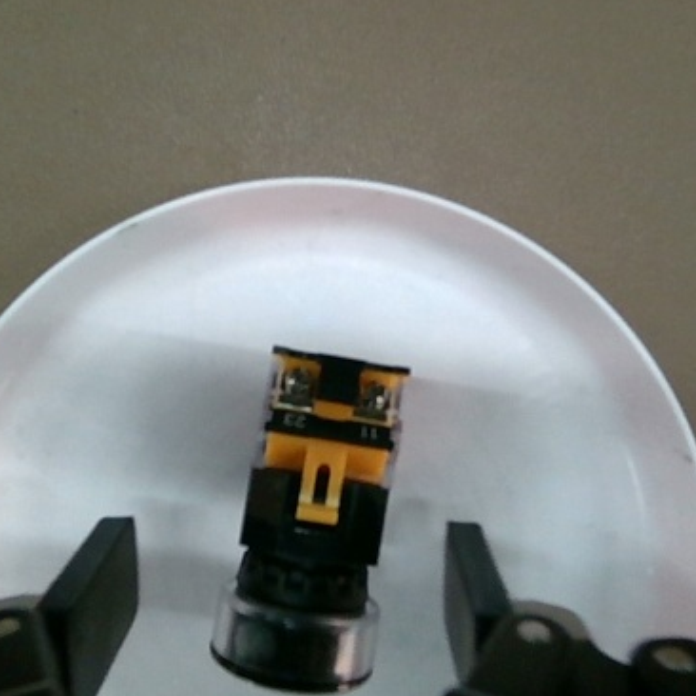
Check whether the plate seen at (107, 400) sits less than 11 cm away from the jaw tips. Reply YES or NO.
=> YES.
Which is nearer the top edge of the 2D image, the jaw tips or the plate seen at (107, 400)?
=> The plate seen at (107, 400).
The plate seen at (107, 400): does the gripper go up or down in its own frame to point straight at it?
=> Up.
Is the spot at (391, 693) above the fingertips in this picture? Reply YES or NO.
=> NO.
